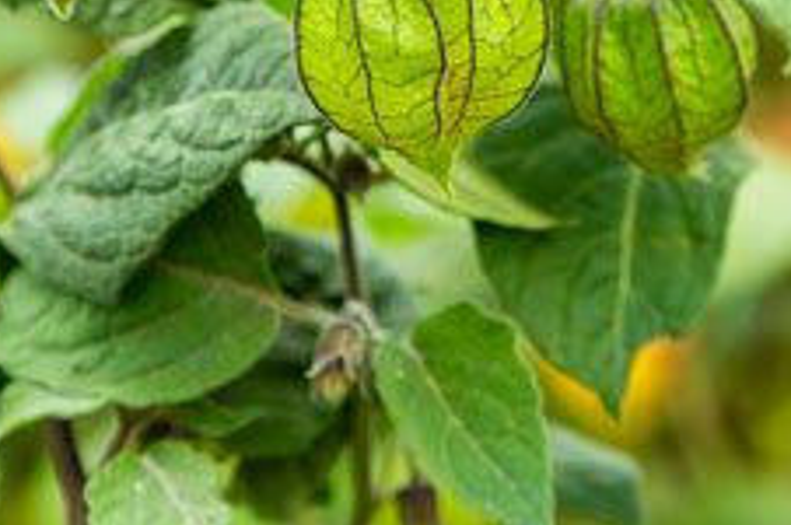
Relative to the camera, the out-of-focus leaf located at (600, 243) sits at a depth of 26.2 inches.
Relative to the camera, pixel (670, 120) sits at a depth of 24.2 inches.
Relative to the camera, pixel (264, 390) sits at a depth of 26.1 inches.
